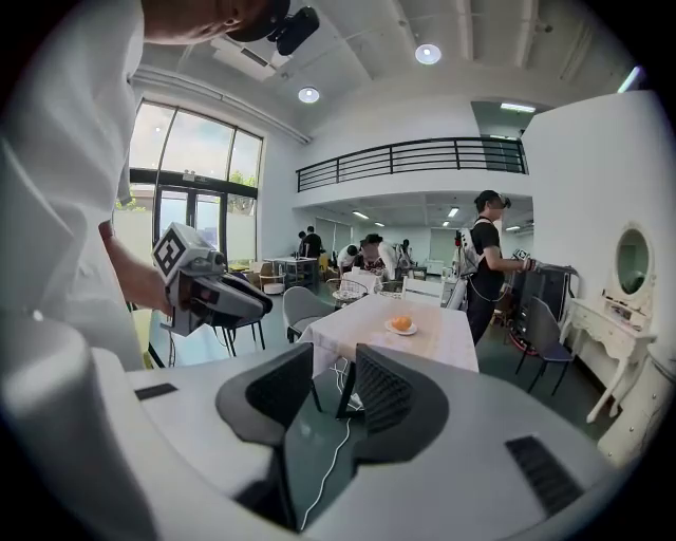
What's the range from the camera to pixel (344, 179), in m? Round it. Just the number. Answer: 4.1
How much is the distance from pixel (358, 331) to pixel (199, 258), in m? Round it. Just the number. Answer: 0.7
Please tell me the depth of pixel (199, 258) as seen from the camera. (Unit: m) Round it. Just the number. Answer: 0.2
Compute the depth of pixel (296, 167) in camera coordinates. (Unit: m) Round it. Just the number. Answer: 4.9
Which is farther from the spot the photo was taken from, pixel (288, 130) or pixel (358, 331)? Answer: pixel (288, 130)
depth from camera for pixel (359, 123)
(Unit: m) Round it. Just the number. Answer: 3.6
